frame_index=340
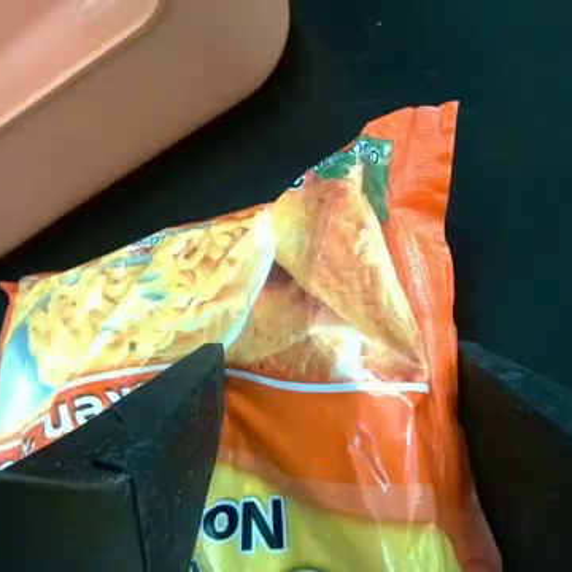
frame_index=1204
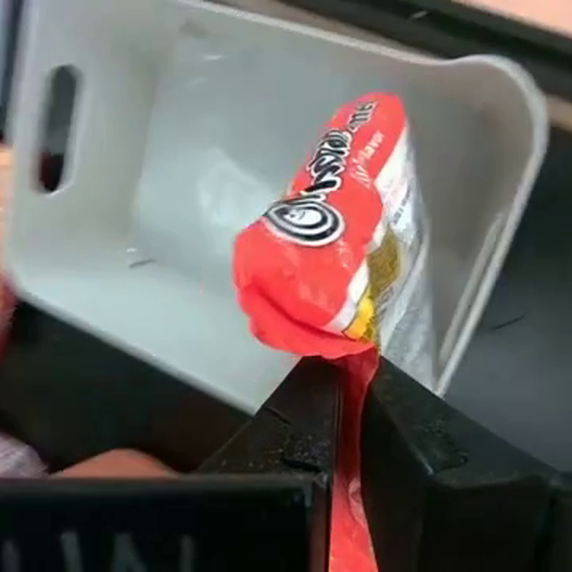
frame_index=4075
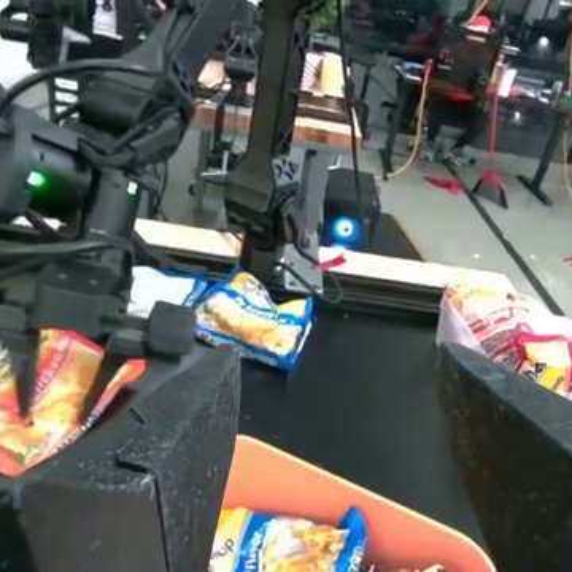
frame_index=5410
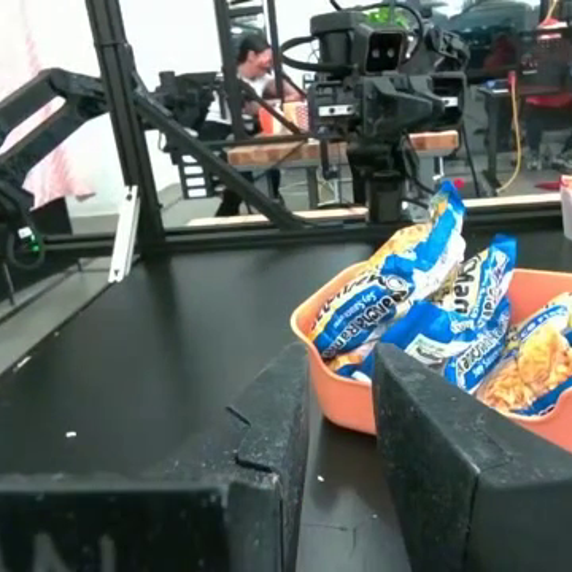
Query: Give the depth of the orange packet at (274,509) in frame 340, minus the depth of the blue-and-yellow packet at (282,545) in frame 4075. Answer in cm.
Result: -23.1 cm.
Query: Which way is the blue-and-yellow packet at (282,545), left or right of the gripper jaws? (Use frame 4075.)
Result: Left.
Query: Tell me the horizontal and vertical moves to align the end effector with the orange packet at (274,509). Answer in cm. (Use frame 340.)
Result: Left: 1.5 cm, down: 1.6 cm.
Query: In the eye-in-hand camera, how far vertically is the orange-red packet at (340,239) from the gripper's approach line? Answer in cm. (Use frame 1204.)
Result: Up: 3.2 cm.
